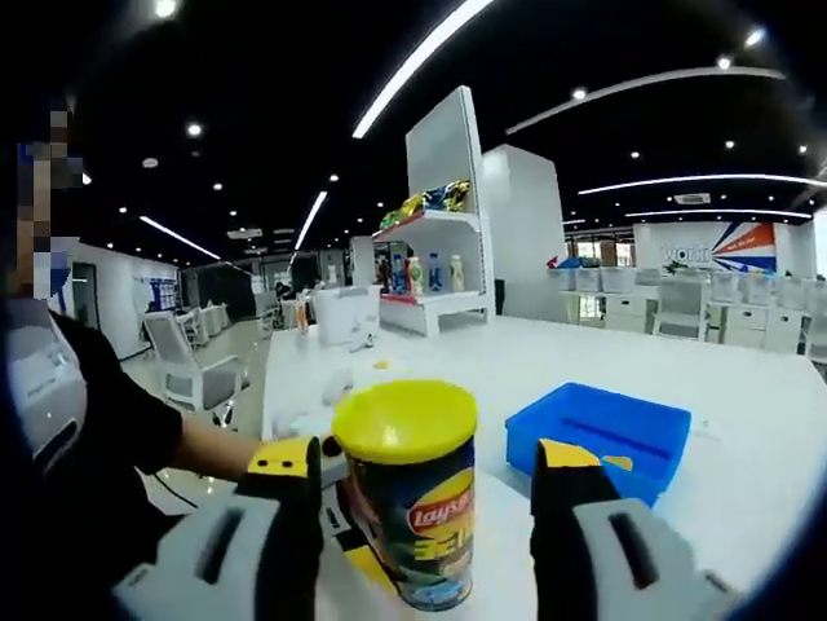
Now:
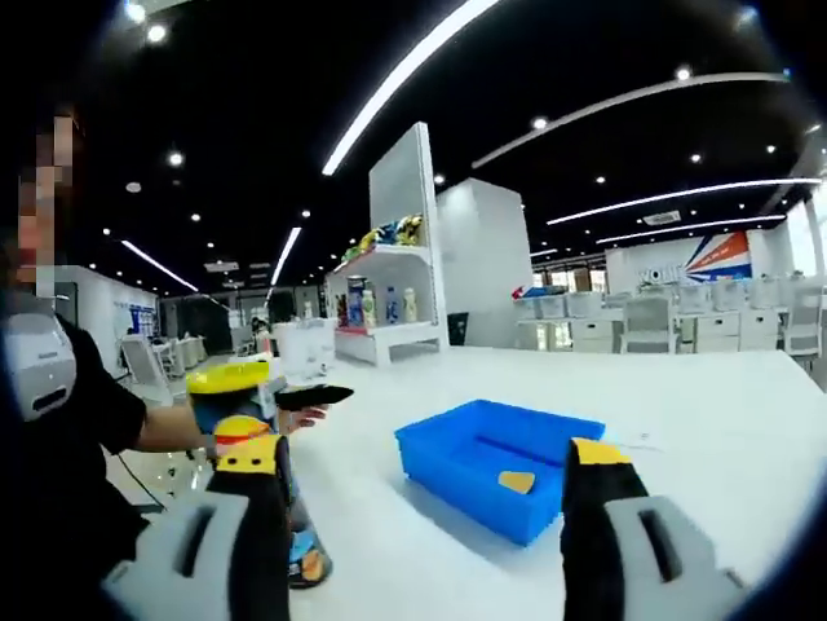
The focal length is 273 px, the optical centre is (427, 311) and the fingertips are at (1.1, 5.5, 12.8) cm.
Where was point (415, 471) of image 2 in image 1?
[517, 459]
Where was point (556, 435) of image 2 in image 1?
[650, 421]
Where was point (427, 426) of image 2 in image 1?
[532, 412]
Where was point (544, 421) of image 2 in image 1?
[637, 406]
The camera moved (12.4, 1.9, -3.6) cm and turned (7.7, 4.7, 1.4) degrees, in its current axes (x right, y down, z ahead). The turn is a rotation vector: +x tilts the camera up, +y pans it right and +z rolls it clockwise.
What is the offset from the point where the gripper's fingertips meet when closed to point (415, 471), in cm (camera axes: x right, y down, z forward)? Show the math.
In image 1: (517, 459)
Lens distortion: too large to triangulate
Depth by eye ≈ 31.4 cm
Right of the camera ≈ -1.7 cm
Down from the camera ≈ 21.1 cm
Offset = (right, down, depth) - fingertips = (-1.7, 21.1, 31.4) - (1.1, 5.5, 12.8) = (-2.8, 15.6, 18.6) cm
Between the fingers? no
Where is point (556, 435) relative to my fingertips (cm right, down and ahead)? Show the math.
In image 1: (650, 421)
Lens distortion: too large to triangulate
Depth by eye ≈ 31.0 cm
Right of the camera ≈ 17.3 cm
Down from the camera ≈ 16.7 cm
Offset = (right, down, depth) - fingertips = (17.3, 16.7, 31.0) - (1.1, 5.5, 12.8) = (16.2, 11.2, 18.2) cm
Between the fingers? no
